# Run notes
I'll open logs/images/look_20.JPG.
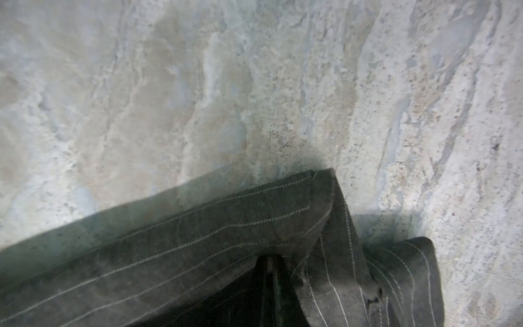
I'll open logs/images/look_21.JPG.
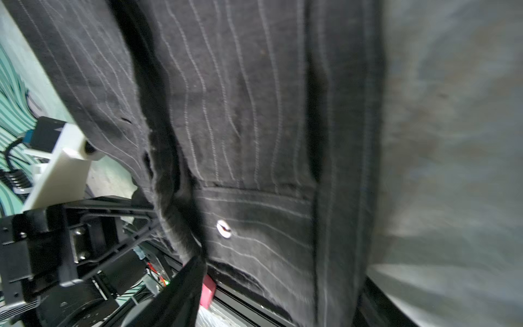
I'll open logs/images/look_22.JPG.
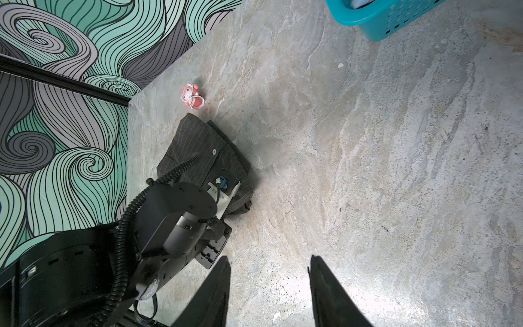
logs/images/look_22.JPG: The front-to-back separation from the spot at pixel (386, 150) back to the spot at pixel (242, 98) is 6.1 inches.
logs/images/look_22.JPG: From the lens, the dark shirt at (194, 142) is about 15.7 inches away.
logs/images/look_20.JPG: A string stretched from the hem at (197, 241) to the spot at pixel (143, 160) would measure 1.6 inches.
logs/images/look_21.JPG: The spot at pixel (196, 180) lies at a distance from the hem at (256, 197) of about 1.9 inches.
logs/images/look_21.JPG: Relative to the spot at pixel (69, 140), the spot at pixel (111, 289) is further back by 5.3 inches.
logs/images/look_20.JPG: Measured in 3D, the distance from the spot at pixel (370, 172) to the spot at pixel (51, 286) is 5.6 inches.
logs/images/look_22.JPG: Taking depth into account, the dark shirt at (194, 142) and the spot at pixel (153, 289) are 10.4 inches apart.
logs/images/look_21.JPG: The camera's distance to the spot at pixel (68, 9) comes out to 3.7 inches.
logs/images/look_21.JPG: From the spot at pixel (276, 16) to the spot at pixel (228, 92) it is 1.1 inches.
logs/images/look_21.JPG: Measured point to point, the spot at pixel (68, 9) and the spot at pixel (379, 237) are 7.2 inches apart.
